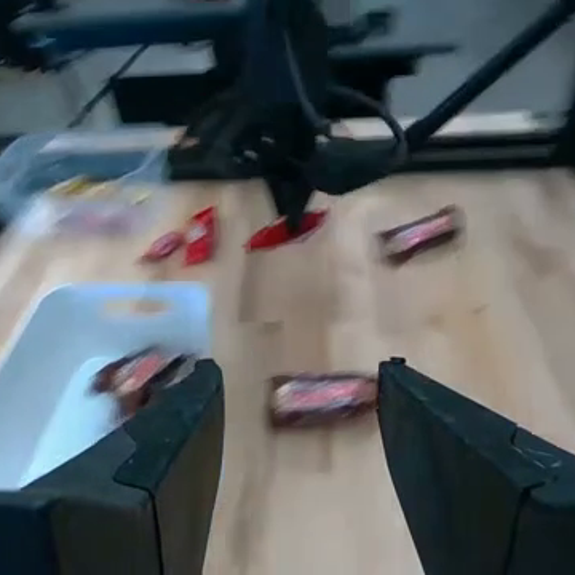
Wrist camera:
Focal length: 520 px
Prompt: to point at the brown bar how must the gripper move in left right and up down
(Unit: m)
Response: Right: 0.039 metres; down: 0.148 metres.

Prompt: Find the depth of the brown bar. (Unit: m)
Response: 0.383 metres.

